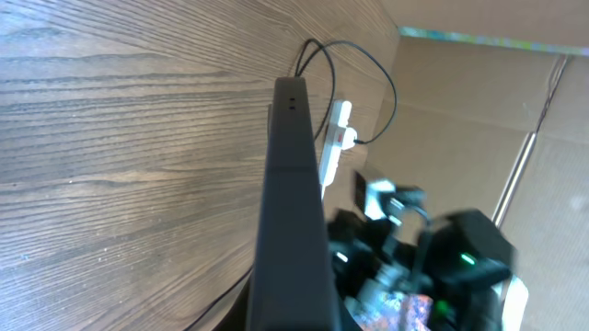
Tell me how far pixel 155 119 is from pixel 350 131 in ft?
1.525

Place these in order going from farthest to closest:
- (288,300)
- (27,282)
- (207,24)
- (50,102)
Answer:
(207,24)
(27,282)
(50,102)
(288,300)

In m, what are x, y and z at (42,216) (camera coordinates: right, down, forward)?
(-0.213, 0.042, 0.249)

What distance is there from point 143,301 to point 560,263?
1.058 m

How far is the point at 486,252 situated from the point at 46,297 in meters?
0.408

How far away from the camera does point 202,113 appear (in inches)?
14.37

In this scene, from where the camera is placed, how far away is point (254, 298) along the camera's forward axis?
6.3 cm

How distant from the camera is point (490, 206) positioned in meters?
0.910

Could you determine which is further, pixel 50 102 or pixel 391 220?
pixel 391 220

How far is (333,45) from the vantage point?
60.3 cm

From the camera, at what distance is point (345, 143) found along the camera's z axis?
0.683 metres

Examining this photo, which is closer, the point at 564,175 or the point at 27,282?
the point at 27,282

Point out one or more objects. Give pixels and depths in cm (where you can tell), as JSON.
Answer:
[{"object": "phone", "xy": [416, 313]}, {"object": "cardboard wall", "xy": [479, 101], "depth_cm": 89.9}]

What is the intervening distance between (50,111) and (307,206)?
0.252 metres

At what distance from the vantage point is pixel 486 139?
2.948 feet

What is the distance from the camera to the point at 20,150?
22.4 cm

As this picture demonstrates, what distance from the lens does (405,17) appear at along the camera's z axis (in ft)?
2.744

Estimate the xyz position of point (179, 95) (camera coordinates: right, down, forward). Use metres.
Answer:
(-0.128, -0.078, 0.329)
